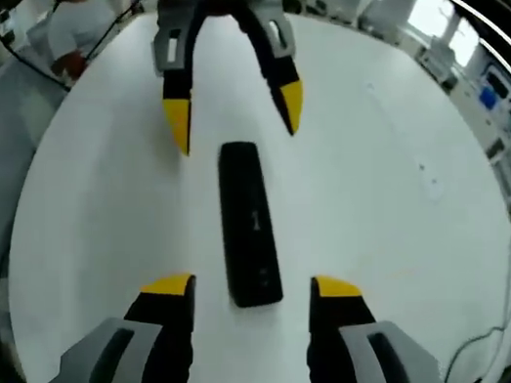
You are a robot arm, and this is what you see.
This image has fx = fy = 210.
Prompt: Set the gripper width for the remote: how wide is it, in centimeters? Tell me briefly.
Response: Somewhere near 4.0 centimetres.

